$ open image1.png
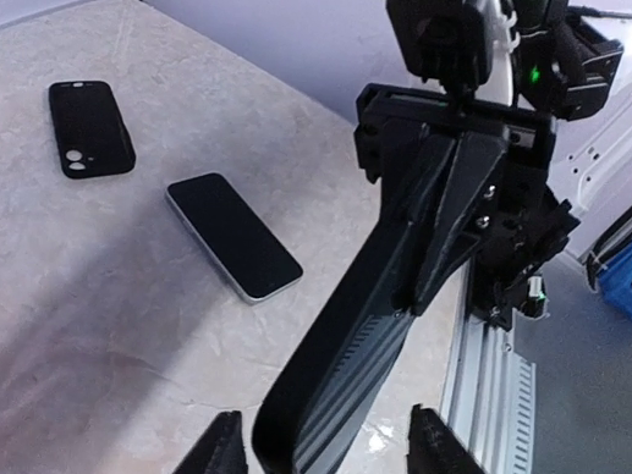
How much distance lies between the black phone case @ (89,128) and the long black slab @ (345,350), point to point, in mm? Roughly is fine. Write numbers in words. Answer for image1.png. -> Four hundred four millimetres
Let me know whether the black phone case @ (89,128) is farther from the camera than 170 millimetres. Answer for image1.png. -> Yes
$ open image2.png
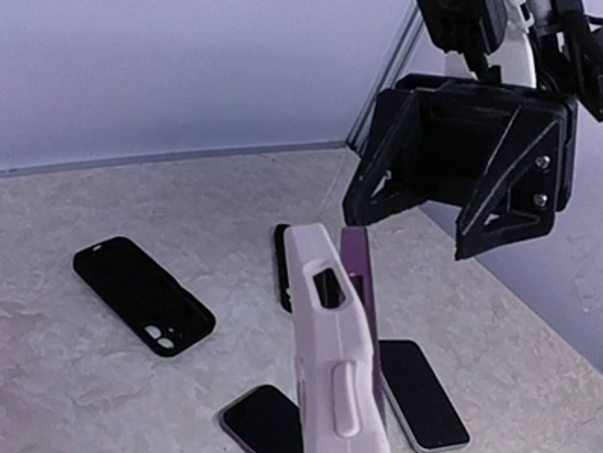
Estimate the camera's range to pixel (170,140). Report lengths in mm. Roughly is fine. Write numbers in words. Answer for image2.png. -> Seven hundred sixty-three millimetres
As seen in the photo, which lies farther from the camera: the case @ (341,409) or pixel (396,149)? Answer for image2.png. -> Pixel (396,149)
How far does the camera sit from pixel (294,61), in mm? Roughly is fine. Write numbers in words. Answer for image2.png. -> Eight hundred twenty millimetres
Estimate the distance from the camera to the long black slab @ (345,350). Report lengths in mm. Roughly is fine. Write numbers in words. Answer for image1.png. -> One hundred six millimetres
